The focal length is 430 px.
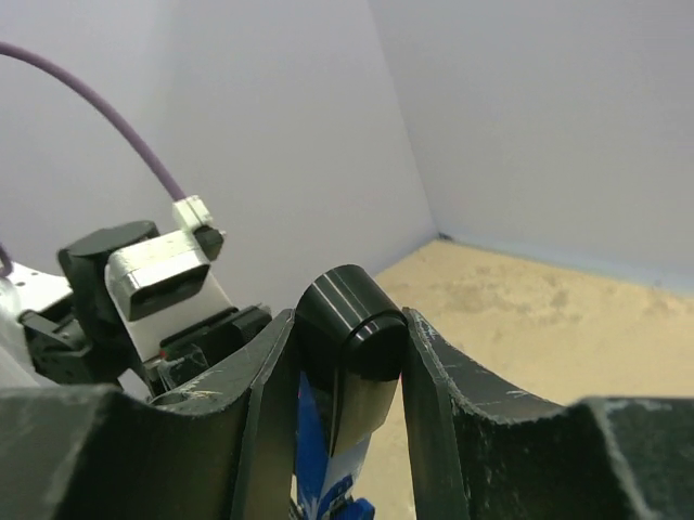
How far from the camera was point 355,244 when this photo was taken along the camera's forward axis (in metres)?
0.96

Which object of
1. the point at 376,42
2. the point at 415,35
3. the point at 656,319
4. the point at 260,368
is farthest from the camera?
the point at 376,42

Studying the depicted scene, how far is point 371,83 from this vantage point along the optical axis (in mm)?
904

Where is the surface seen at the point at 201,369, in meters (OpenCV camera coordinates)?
(-0.082, 0.055, 0.226)

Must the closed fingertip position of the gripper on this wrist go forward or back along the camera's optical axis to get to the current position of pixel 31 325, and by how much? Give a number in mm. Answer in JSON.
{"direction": "forward", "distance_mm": 165}

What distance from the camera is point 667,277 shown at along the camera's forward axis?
1.959ft

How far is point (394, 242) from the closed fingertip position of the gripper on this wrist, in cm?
86.6

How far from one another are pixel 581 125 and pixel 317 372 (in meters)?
0.63

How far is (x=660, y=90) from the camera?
0.50m

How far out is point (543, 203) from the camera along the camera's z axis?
73.1 cm

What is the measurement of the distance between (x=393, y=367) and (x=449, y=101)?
78.2cm

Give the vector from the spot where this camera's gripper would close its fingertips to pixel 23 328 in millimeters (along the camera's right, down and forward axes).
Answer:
(-249, 29, 168)

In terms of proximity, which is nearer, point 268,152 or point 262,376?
point 262,376

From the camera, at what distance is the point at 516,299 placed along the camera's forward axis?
0.69m

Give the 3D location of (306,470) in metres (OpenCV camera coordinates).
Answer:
(-0.018, 0.075, 0.155)

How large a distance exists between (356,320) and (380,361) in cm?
1.5

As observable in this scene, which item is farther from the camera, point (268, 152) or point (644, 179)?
point (268, 152)

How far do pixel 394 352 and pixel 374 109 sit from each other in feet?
2.88

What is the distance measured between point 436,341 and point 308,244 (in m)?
0.81

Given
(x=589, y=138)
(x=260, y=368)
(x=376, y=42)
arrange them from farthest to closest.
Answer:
(x=376, y=42) → (x=589, y=138) → (x=260, y=368)

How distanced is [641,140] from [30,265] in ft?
3.04

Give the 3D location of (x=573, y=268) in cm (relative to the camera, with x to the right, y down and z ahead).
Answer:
(36.1, 0.2, 70.5)

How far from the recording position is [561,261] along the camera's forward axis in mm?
734

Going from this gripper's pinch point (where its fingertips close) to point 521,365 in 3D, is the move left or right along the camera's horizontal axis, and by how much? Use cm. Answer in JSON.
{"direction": "right", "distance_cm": 21.7}

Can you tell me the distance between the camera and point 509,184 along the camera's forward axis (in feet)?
2.56

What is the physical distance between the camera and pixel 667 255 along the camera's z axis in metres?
0.59

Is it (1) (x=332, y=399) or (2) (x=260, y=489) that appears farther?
(1) (x=332, y=399)
